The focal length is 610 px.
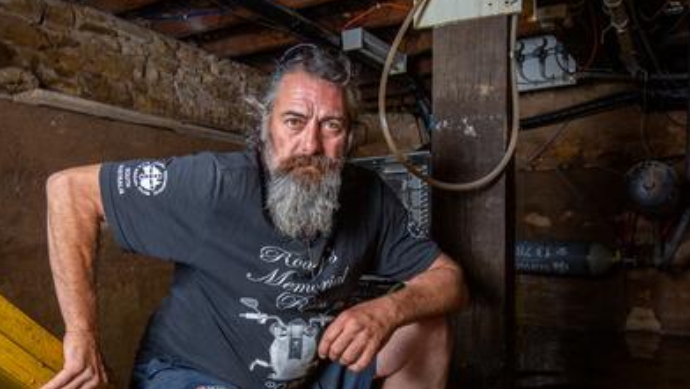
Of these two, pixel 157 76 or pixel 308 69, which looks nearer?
pixel 308 69

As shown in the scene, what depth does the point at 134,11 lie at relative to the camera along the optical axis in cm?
366

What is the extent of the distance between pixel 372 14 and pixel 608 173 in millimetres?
2373

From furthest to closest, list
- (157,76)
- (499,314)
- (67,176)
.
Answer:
(157,76), (499,314), (67,176)

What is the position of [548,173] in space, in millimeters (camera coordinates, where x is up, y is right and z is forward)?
(159, 1592, 5180)

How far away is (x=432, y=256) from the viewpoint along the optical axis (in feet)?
5.46

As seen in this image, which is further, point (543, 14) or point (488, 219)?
point (543, 14)

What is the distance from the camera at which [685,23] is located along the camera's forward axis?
13.7ft

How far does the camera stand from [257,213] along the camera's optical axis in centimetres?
144

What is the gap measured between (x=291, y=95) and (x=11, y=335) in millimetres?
849

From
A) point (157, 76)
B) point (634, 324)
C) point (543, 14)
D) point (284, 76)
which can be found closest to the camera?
point (284, 76)

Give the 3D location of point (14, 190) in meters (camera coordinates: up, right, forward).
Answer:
(0.02, -1.18, 2.05)

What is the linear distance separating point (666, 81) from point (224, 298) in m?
4.24

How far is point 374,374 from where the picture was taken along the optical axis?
1.58 meters

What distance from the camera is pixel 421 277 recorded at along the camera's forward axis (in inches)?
63.1

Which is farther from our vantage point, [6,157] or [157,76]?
[157,76]

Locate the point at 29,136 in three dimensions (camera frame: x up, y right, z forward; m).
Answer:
(0.22, -1.16, 2.11)

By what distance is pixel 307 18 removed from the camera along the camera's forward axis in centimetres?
384

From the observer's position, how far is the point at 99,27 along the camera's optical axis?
355 cm

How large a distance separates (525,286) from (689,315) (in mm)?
1086

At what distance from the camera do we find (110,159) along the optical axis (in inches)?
98.1

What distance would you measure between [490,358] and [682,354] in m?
2.45

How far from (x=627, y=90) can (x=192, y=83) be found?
3178mm
